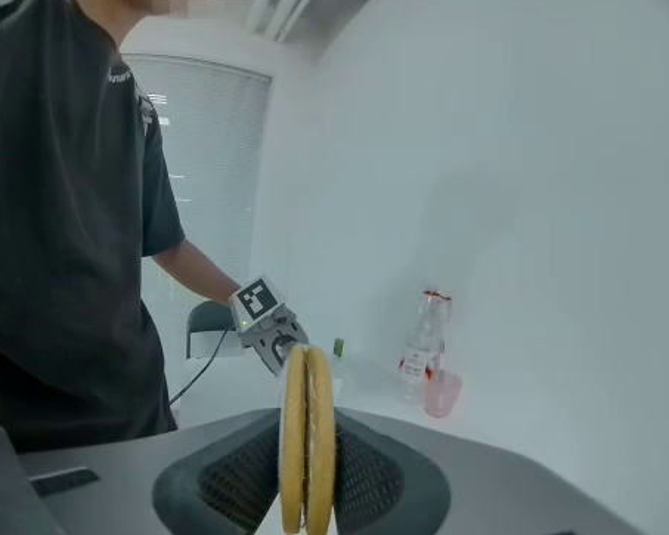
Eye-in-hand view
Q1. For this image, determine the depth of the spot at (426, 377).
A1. In camera coordinates, the spot at (426, 377) has a depth of 0.501 m.

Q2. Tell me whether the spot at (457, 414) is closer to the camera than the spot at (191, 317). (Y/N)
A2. Y

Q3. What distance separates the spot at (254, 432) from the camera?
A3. The camera's distance to the spot at (254, 432) comes out to 0.070 m.

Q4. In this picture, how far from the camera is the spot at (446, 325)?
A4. The distance from the camera to the spot at (446, 325) is 0.531 m.

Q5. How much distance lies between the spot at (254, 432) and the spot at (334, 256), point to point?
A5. distance from the spot at (254, 432) to the spot at (334, 256) is roughly 0.851 m

